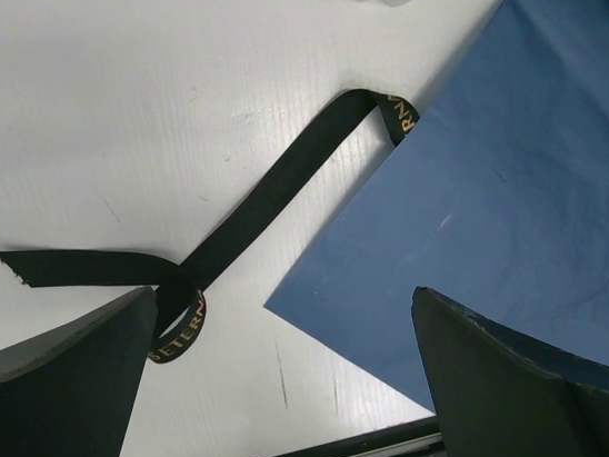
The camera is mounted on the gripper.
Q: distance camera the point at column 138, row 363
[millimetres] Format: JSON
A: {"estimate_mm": 129}
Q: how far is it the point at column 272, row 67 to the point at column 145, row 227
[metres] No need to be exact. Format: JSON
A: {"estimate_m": 0.13}
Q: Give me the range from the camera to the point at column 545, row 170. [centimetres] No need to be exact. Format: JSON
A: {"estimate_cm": 33}
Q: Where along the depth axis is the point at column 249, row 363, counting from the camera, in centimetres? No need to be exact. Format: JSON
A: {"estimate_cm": 32}
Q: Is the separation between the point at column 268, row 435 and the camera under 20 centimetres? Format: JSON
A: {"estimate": false}
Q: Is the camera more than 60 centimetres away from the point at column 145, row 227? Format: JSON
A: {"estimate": false}
